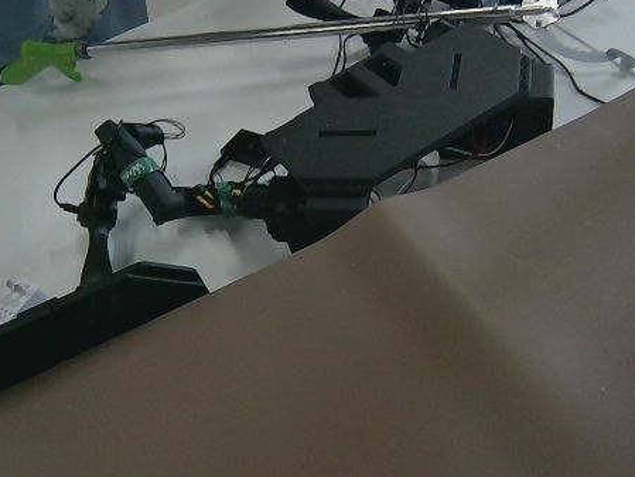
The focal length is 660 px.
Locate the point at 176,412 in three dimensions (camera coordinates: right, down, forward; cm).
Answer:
(-9.5, 11.6, 43.7)

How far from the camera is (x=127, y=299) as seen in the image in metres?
0.485

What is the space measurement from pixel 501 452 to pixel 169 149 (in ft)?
1.665

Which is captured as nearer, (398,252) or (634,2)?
(398,252)

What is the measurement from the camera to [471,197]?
480 millimetres

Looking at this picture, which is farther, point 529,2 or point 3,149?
point 3,149

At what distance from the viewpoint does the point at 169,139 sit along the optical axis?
0.752m

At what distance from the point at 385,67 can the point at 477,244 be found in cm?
20.6

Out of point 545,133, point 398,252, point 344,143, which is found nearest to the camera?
point 398,252

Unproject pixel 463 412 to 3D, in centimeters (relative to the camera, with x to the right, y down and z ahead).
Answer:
(8.7, 10.4, 39.3)

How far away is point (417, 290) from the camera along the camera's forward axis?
447mm

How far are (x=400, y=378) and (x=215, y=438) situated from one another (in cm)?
12.5

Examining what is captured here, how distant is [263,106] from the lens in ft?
2.485

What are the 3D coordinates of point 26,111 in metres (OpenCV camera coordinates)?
(-0.375, -0.164, 0.840)

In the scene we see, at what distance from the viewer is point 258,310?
1.536ft

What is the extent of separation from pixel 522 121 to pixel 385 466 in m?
0.300

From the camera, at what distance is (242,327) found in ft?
1.518

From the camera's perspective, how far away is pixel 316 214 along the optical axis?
51.1 cm

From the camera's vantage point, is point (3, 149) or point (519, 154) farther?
point (3, 149)

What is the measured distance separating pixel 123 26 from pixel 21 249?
0.440m

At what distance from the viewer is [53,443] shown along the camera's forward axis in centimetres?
44.6

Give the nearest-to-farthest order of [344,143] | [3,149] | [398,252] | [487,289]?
[487,289] → [398,252] → [344,143] → [3,149]

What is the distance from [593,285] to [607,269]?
15mm
